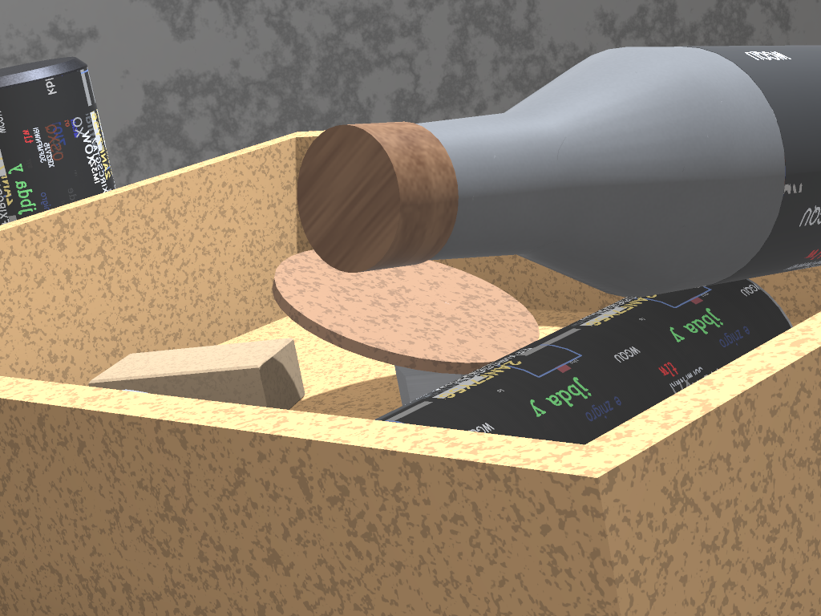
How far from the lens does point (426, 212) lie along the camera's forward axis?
13.76 inches

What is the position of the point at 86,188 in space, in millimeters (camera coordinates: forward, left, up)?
(770, 143, 53)

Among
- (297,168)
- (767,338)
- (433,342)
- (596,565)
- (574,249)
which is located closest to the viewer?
(596,565)

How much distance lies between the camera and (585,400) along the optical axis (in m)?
0.408

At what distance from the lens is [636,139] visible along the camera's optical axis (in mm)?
389

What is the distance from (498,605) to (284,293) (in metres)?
0.267

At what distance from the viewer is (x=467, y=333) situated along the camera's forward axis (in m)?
0.560

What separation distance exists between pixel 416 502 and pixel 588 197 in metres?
0.102

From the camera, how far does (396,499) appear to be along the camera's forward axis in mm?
312

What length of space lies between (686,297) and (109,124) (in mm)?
2897

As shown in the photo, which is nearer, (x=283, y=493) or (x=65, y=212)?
(x=283, y=493)

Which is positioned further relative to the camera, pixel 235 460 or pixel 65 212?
pixel 65 212

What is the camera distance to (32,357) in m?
0.655

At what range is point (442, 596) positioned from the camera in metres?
0.311

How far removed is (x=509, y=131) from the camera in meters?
0.374

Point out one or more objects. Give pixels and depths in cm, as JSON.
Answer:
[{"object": "bottle", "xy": [593, 175], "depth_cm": 38.3}]

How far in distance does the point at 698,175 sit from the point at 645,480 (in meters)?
0.128

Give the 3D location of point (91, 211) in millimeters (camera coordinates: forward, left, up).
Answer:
(671, 122, 37)
